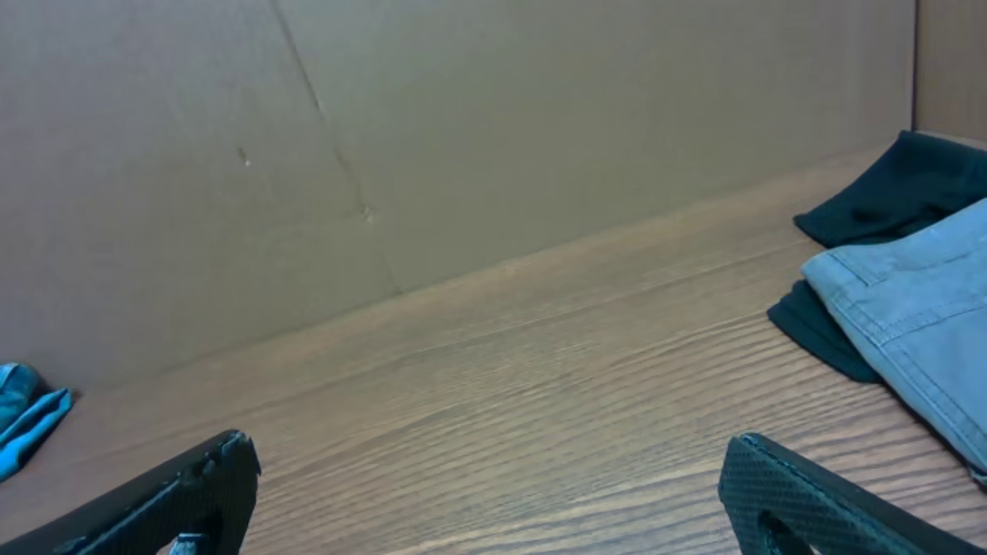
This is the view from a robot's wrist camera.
What direction, left or right, puts the gripper in line with the grey trousers located at (910, 315)?
Right.
How far does the hand need to go straight ahead to be even with the grey trousers located at (910, 315), in centimeters? Roughly is fine. Write numbers in words.
Twenty centimetres.
